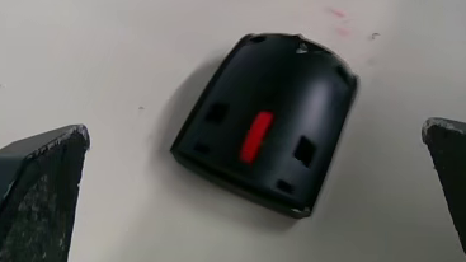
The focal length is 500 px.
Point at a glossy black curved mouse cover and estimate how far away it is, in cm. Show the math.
Position in the image: (262, 130)
Edge pixels: (208, 85), (334, 146)
Size in the image = sqrt((334 - 208)^2 + (146 - 85)^2) = 140 px
Real size ≈ 5.6 cm
Distance = focal length * real size / size in the image = 500 * 5.6 / 140 = 20.0 cm
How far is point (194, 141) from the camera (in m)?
0.192
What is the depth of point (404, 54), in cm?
28.4
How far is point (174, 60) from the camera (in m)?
0.248
